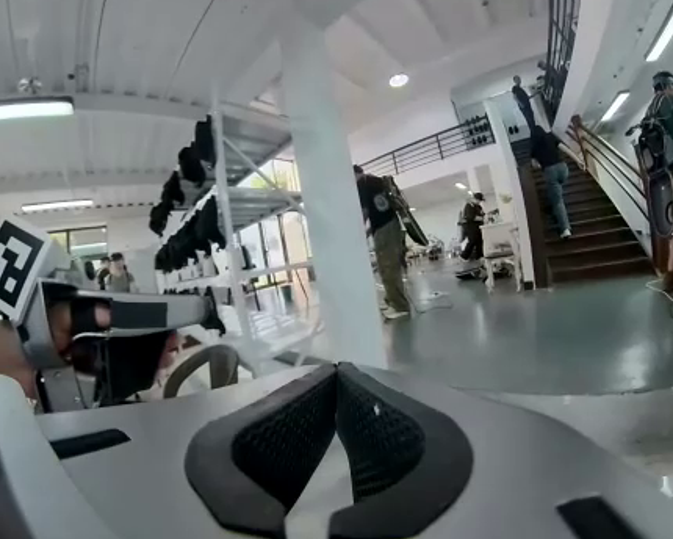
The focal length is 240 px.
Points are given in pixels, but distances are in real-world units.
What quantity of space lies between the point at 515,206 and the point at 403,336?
177.4cm

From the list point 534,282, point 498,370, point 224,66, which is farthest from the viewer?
point 534,282

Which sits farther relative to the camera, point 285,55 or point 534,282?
point 534,282

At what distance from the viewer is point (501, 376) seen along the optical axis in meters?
0.992

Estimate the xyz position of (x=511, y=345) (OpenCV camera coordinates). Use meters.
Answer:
(1.063, 0.481, 1.237)

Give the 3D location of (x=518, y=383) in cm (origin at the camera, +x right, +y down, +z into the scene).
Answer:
(84.9, 54.7, 90.1)

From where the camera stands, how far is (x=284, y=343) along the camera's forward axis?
4.179ft

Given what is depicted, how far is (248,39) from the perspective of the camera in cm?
132.7

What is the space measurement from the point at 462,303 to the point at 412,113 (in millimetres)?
6358

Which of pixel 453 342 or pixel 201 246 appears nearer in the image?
pixel 201 246

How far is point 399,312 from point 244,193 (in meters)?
1.868

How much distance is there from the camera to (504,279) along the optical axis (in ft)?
8.903

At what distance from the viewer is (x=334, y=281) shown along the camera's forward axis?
1.193 m

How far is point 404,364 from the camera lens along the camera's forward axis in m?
1.390

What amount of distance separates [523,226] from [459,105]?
5.558 metres

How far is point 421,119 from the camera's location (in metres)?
5.943

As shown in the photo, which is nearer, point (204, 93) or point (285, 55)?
point (285, 55)

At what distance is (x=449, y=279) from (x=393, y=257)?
1.820 metres

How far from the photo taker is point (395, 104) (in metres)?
6.074

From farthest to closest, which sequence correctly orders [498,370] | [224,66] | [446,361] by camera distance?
[224,66] → [446,361] → [498,370]

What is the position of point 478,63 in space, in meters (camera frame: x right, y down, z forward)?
(3.666, -5.188, 4.218)

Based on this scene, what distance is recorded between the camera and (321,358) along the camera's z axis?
1.698 meters

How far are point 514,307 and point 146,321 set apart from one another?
2.356 meters
